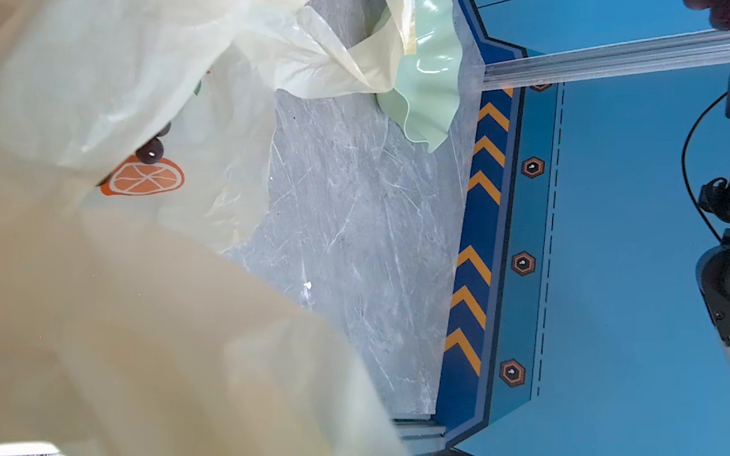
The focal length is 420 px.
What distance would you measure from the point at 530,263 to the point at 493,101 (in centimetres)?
37.3

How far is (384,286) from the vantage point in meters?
0.638

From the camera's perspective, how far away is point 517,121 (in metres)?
1.007

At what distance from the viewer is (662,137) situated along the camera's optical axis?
87.3 cm

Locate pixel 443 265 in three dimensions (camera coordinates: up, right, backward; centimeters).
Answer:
(-6.1, 13.9, -83.3)

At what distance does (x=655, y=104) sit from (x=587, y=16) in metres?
0.204

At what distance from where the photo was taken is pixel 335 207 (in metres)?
0.512

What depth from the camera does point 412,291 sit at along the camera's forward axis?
71.9 centimetres

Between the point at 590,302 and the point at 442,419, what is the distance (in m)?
0.343

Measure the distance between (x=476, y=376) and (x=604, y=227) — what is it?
357mm

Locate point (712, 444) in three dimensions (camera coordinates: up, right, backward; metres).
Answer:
(-0.290, 0.497, -0.736)

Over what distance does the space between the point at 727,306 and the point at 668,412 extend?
1.503 ft

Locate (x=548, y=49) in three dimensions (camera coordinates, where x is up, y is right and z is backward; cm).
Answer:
(36.7, 38.8, -96.1)

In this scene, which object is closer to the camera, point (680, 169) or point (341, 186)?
point (341, 186)

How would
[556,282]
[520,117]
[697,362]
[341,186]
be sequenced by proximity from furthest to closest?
1. [520,117]
2. [556,282]
3. [697,362]
4. [341,186]

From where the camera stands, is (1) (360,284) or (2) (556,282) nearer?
(1) (360,284)

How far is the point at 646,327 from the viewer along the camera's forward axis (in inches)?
31.76

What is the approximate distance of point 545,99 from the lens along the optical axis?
0.991 m

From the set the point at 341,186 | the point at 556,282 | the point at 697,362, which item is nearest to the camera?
the point at 341,186

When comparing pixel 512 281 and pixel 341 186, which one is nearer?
pixel 341 186

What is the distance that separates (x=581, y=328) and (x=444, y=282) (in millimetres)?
247

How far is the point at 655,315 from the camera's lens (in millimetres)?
808

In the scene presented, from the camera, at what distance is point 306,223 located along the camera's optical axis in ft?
1.528
